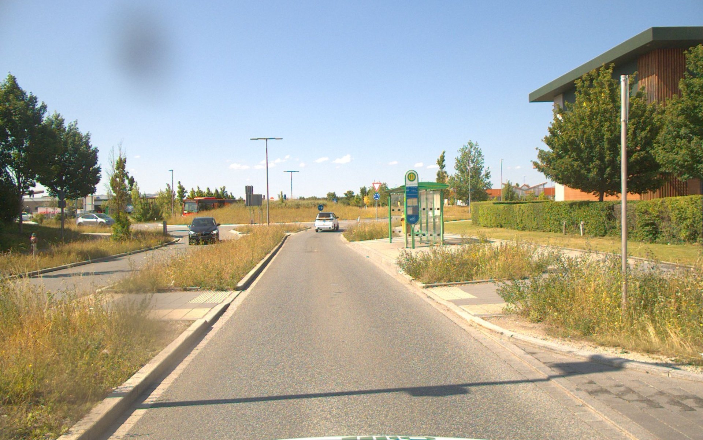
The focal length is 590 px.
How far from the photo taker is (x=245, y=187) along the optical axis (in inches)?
1862

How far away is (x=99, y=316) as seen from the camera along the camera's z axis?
7.51m

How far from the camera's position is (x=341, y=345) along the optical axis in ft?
23.3

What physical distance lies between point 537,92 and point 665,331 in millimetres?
39069

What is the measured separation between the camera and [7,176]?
3453 centimetres

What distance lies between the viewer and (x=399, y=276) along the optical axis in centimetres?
1533

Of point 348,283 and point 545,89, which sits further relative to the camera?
point 545,89

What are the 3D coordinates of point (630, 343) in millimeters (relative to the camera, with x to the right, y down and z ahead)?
(3080, 1365, 6663)

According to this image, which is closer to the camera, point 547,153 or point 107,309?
point 107,309

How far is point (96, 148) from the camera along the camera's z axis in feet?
146

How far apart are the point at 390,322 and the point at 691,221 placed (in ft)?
44.9

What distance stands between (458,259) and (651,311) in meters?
6.21

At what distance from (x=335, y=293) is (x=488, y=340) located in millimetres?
5047

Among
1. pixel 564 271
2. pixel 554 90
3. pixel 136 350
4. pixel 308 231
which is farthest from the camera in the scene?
pixel 308 231

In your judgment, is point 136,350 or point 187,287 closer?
point 136,350

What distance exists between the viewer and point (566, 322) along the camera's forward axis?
25.3 feet

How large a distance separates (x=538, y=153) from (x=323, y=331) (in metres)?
20.2

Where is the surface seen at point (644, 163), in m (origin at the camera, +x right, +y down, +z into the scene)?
(11.40, -2.00, 23.46)

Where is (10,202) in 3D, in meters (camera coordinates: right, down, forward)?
(-24.11, -0.93, 41.14)

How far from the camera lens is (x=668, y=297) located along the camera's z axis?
23.3 feet

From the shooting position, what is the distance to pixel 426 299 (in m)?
11.0

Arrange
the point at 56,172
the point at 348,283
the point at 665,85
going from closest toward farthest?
the point at 348,283 → the point at 665,85 → the point at 56,172

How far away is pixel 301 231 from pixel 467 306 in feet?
123
